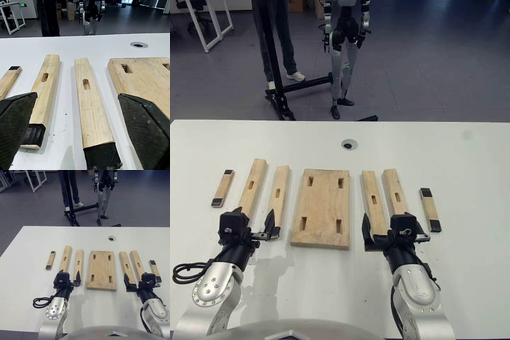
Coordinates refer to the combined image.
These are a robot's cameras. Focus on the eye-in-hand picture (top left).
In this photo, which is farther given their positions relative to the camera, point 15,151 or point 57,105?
point 57,105

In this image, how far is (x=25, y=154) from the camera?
0.122 meters

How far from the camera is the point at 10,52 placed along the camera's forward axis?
0.351 meters

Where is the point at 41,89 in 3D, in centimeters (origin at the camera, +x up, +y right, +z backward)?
(-0.8, -7.2, -17.7)

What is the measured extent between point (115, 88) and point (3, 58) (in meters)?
0.334

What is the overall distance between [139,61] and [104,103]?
0.139 meters

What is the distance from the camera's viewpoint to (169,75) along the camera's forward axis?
20.8cm

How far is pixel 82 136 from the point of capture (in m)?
0.117

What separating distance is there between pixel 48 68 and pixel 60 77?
3.0 cm

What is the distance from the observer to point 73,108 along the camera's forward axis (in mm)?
175

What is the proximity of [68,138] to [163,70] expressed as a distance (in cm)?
22.2

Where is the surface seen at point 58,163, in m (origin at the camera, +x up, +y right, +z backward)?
(-0.088, -0.030, -0.115)

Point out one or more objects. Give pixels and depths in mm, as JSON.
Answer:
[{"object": "inner leg", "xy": [88, 99], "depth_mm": 162}]

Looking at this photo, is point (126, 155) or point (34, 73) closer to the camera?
point (126, 155)

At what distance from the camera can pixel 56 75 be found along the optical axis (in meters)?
0.231

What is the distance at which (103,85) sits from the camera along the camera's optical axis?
8.89 inches

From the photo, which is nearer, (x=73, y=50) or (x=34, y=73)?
(x=34, y=73)

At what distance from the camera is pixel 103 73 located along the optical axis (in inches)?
10.16
